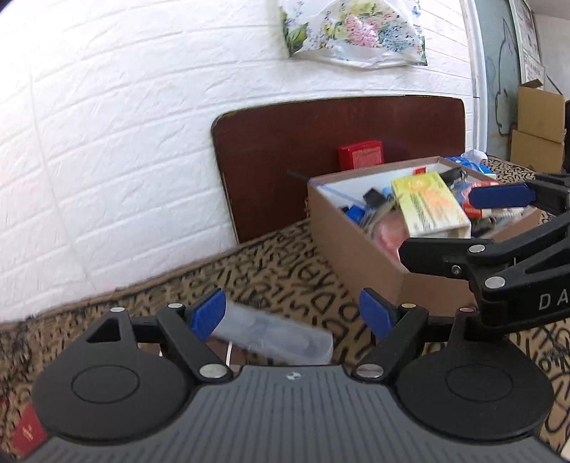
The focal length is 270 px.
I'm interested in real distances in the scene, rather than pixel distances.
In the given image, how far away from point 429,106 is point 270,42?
515mm

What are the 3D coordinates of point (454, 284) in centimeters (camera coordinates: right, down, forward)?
(15.2, 4.3, 21.1)

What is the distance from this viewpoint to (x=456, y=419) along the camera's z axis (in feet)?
0.13

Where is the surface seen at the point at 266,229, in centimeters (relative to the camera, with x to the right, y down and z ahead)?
(-4.8, -1.8, 51.9)

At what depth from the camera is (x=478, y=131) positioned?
2.884 ft

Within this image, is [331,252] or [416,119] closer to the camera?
[331,252]

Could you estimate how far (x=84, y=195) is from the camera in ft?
1.12

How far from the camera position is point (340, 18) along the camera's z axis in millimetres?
400

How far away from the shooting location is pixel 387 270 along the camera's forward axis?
0.22 metres

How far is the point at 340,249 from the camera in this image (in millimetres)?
334

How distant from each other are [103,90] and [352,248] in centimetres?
45.0

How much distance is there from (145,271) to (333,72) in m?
0.56

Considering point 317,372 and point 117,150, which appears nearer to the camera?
point 317,372

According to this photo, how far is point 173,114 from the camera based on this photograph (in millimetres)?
378

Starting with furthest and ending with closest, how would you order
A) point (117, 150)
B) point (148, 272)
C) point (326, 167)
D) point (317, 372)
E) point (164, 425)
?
1. point (326, 167)
2. point (148, 272)
3. point (117, 150)
4. point (317, 372)
5. point (164, 425)

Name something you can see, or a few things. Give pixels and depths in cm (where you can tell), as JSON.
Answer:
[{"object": "brown cardboard box", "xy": [356, 246], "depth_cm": 27.7}, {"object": "clear plastic case", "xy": [274, 337]}, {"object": "red card", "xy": [29, 431]}, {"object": "yellow-green packet", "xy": [428, 203], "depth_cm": 23.5}]

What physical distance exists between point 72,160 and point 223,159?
0.27m

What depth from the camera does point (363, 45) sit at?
46.7 centimetres
